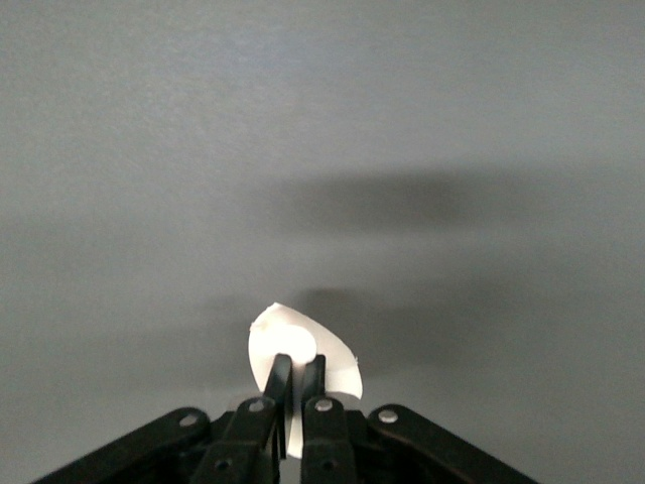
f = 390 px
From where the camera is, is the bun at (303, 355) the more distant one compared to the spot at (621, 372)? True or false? False
